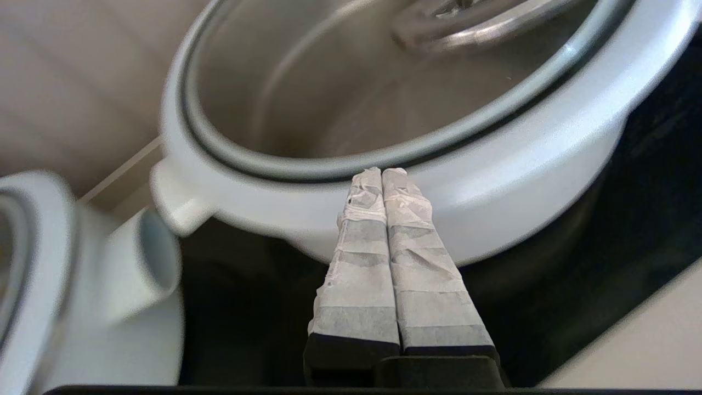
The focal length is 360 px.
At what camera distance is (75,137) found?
1.341 ft

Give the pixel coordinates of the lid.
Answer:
(328, 82)

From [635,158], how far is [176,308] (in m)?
0.36

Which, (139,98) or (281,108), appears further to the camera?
(139,98)

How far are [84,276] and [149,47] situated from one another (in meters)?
0.27

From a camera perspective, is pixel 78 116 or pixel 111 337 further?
pixel 78 116

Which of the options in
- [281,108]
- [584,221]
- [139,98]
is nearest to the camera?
[584,221]

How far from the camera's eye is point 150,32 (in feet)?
1.25

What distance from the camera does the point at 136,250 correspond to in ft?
0.77

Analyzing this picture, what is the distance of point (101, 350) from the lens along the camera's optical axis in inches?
8.85

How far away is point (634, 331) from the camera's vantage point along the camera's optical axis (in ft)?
0.63

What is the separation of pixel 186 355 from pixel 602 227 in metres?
0.31

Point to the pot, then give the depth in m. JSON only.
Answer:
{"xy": [521, 165], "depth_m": 0.144}

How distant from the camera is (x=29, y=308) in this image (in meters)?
0.20

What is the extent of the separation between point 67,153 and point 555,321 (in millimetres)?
514

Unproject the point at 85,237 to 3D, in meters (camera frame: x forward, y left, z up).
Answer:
(0.248, 0.186, -0.025)

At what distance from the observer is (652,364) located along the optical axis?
0.18 metres

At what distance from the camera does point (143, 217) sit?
0.26m

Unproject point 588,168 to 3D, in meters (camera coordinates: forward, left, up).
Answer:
(0.213, -0.142, 0.020)
